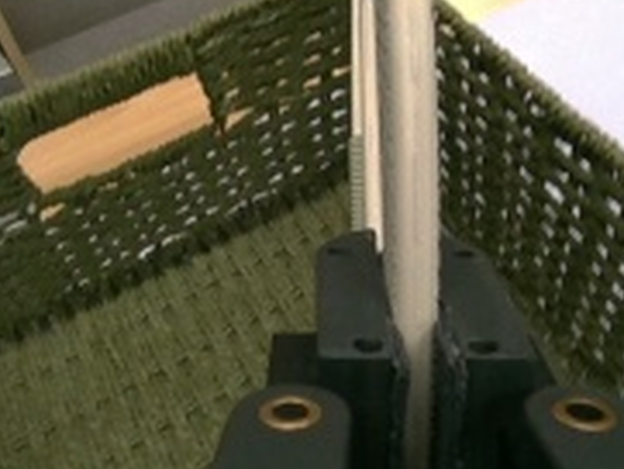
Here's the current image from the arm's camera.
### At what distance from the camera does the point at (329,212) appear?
37.9 cm

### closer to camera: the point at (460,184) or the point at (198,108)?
the point at (460,184)

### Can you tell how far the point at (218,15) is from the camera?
30.5 cm

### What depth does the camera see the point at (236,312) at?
34.6 cm

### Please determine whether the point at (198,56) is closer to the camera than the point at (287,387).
nope

